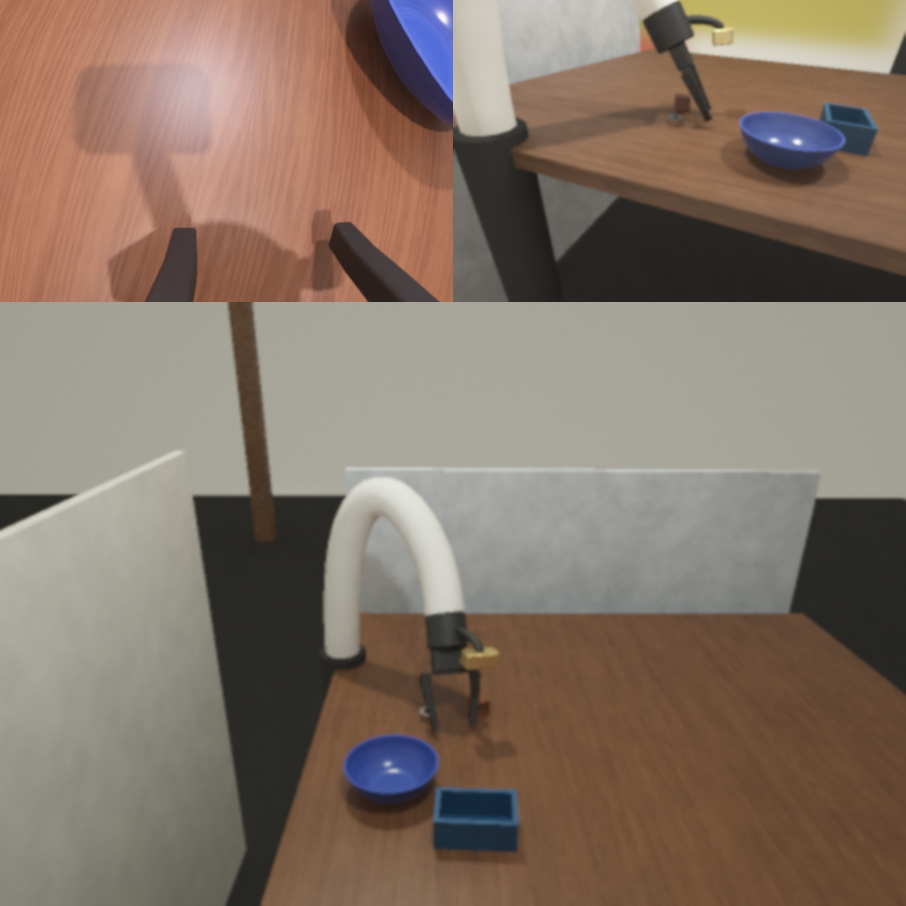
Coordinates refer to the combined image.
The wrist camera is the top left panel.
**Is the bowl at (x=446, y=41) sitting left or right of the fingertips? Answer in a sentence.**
For alignment with the bowl at (x=446, y=41), the direction of travel is right.

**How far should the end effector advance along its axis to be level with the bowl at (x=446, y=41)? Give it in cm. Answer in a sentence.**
Measured along the approach axis, the fingertips are short of the bowl at (x=446, y=41) by 7.2cm.

